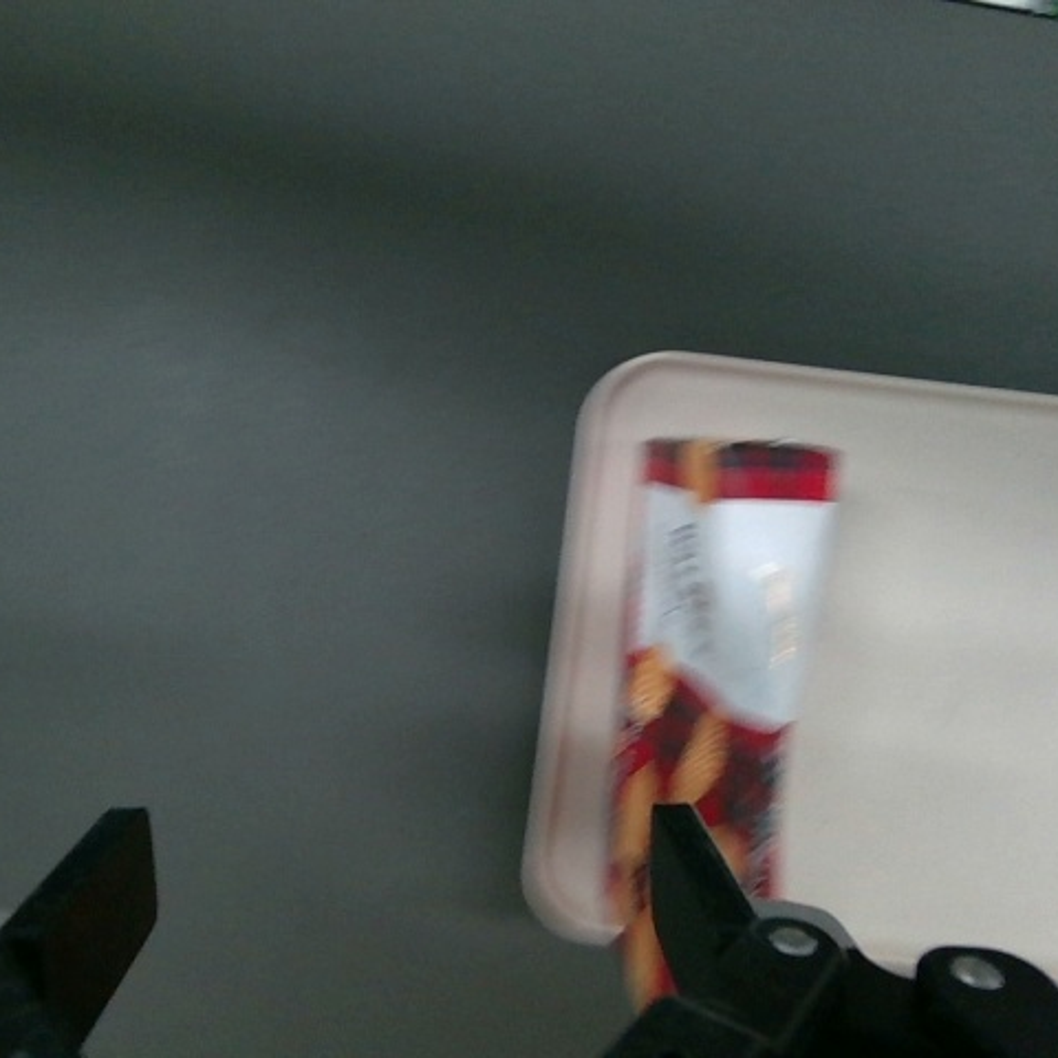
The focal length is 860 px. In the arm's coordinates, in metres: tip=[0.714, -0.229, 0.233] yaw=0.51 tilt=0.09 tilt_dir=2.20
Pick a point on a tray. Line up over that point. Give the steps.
Tray: pixel (981, 728)
Going straight down, the gripper lands at: (433, 618)
Error right in the image ≈ 0.249 m
Error up in the image ≈ -0.053 m
Image right, in the arm's axes = (cos(yaw), sin(yaw)) = (cos(0.51), sin(0.51)) = (0.873, 0.488)
Image up, in the arm's axes = (-sin(yaw), cos(yaw)) = (-0.488, 0.873)
Move = error right * image right + error up * image up = 0.249 * (0.873, 0.488) + (-0.053) * (-0.488, 0.873) = (0.243, 0.075) m
Target = tip + move = (0.714, -0.229) + (0.243, 0.075) = (0.957, -0.154) m
Distance to move = sqrt(0.243^2 + 0.075^2) = 0.254 m
Lined up before the move (within 0.02 m)? 0.254 >= 0.02, so no
